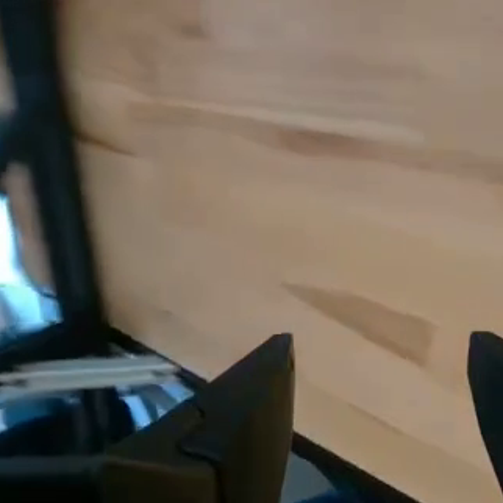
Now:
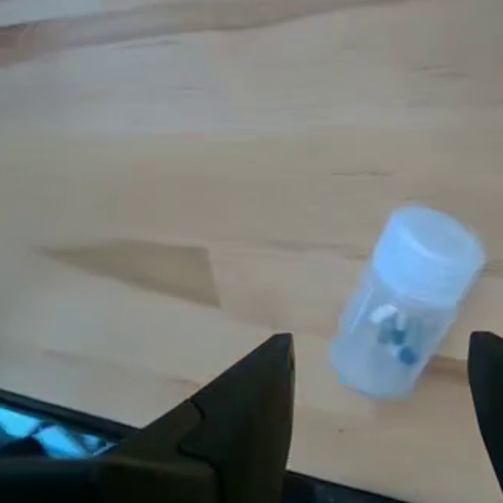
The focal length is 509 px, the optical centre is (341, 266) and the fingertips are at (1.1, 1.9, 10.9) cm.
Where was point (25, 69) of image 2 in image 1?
[332, 163]
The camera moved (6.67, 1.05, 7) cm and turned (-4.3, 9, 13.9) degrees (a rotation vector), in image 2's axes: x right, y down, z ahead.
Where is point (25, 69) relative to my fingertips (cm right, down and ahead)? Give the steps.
Match in image 1: (332, 163)
Lens distortion: small
Corrected for the turn = (332, 163) rotated by (4.3, -9, -13.9) degrees = (221, 136)
Parallax in x = 221 - 25 = 196 px
Pixels from centre = 221 - 341 = -120 px
Depth = (focal length · move right - pixels from centre · move ahead) / parallax = (509 · 6.67 - (-120) · 7) / 196 = (3395.03 - (-840)) / 196 = 4235.03 / 196 = 21.6 cm
Right of the camera ≈ -13.6 cm
Down from the camera ≈ -8.5 cm
Offset = (right, down, depth) - fingertips = (-13.6, -8.5, 21.6) - (1.1, 1.9, 10.9) = (-14.7, -10.4, 10.7) cm
Would closing now pinch that exact spot? no
